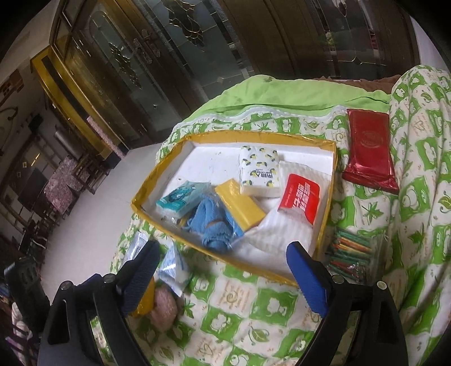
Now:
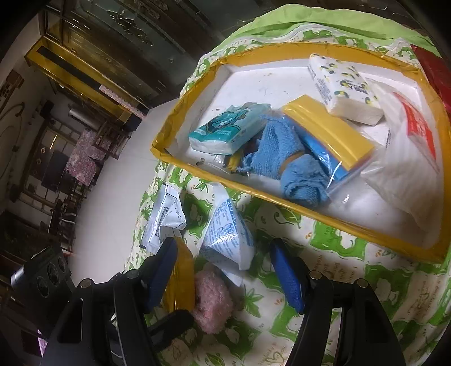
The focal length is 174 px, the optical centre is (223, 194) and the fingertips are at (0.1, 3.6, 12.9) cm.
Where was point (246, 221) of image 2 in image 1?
[185, 258]
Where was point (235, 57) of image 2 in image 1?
[197, 136]
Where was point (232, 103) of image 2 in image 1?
[189, 178]
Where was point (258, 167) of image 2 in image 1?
[194, 227]
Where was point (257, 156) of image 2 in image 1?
[193, 221]
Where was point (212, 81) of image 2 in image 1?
[179, 154]
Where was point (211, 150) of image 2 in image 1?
[168, 214]
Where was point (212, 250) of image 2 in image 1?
[164, 273]
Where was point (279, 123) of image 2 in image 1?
[208, 200]
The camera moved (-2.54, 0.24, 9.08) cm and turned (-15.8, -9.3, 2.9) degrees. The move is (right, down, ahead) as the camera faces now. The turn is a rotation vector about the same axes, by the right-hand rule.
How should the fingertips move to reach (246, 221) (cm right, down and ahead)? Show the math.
Match in image 1: (185, 258)
Lens distortion: small
With the camera's turn undone = (185, 258) rotated by (15.8, 9.3, -2.9) degrees = (217, 208)
Disparity in x = 217 - 246 = -29 px
Pixels from centre = 217 - 223 = -6 px
Depth = (focal length * move right - pixels from centre * move ahead) / disparity = (174 * (-2.54) - (-6) * 9.08) / (-29) = (-441.96 - (-54.48)) / (-29) = -387.48 / (-29) = 13.4 cm
Right of the camera = (x - centre x) * depth / focal length = (246 - 223) * 13.4 / 174 = 1.8 cm
Down from the camera = (y - centre y) * depth / focal length = (221 - 194) * 13.4 / 174 = 2.1 cm
Offset = (right, down, depth) - fingertips = (1.8, 2.1, 13.4) - (0.1, 3.6, 12.9) = (1.7, -1.5, 0.5) cm
Between the fingers? maybe
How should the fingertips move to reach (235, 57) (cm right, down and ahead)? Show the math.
Match in image 1: (197, 136)
Lens distortion: too large to triangulate
Depth by eye: about 19.2 cm
Right of the camera: about 1.8 cm
Down from the camera: about -19.9 cm
Offset = (right, down, depth) - fingertips = (1.8, -19.9, 19.2) - (0.1, 3.6, 12.9) = (1.7, -23.5, 6.3) cm
Between the fingers? no
